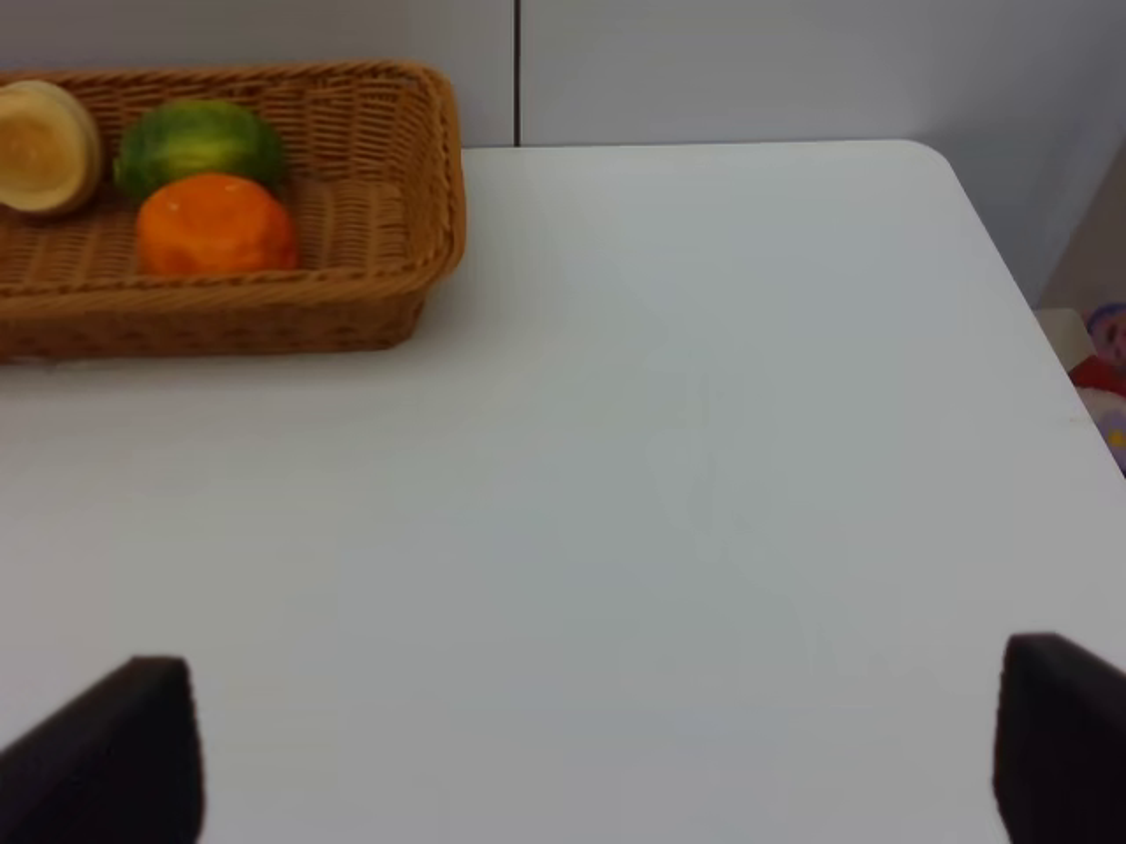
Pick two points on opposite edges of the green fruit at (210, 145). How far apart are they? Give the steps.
Real size: about 8.2 cm
Edges: (118, 155), (281, 139)
Size in pixels = sqrt((281 - 118)^2 + (155 - 139)^2) = 164 px
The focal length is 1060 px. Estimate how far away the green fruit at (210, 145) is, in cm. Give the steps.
Distance = focal length * real size / size in pixels = 1060 * 8.2 / 164 = 53.0 cm
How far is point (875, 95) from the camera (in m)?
0.673
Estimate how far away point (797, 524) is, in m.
0.471
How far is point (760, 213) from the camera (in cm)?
63.7
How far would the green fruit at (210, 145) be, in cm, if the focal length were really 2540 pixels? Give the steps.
Distance = focal length * real size / size in pixels = 2540 * 8.2 / 164 = 127.0 cm
